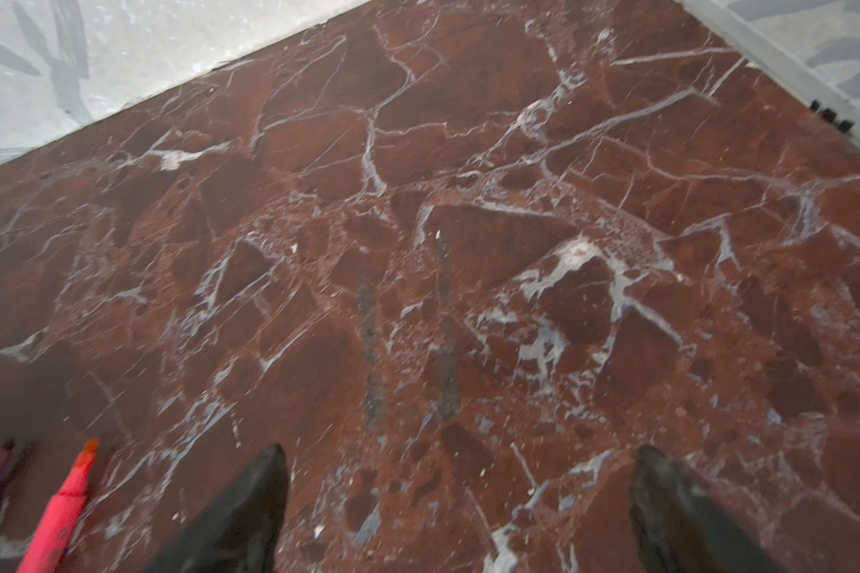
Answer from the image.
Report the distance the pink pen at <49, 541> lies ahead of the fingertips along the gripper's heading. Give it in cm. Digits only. 6.6
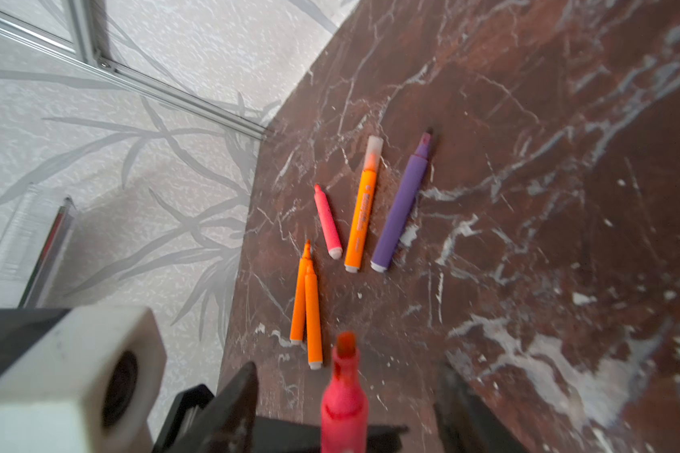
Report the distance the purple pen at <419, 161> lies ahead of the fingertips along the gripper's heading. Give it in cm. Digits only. 15.9
